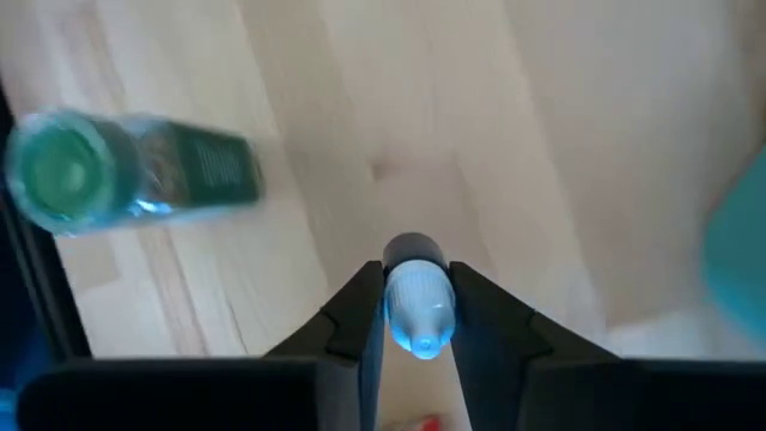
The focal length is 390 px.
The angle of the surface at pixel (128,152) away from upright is 3 deg.
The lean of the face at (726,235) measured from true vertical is 10 deg.
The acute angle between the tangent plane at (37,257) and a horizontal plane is 10 deg.
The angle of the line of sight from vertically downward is 12 deg.
